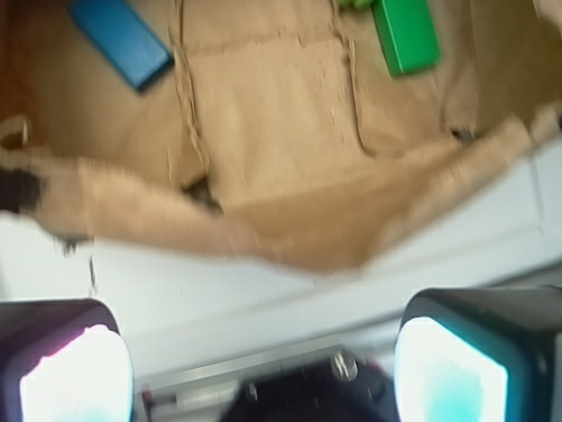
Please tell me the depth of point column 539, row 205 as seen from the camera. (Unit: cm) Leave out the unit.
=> 26.9
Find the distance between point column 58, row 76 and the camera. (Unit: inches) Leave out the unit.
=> 8.5
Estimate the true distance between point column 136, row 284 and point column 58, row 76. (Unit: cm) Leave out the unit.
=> 14.3
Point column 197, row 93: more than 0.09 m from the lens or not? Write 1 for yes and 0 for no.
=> 1
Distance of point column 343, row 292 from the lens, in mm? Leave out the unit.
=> 254
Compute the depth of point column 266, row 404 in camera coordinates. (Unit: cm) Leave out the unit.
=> 24.5
